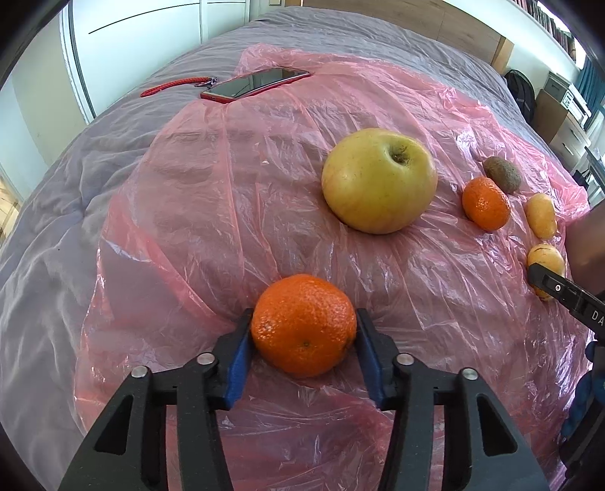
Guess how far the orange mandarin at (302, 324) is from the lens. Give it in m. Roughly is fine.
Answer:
Around 0.09 m.
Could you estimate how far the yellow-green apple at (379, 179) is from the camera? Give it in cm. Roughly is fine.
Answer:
Around 11 cm.
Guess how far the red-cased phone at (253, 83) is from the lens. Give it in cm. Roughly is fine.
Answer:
Around 25 cm.
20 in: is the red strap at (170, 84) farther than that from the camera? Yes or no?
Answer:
No.
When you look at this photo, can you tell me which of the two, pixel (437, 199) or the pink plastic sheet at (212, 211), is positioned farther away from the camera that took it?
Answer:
Pixel (437, 199).
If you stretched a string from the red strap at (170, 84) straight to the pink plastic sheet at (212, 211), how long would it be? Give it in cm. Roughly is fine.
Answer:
Around 30 cm.
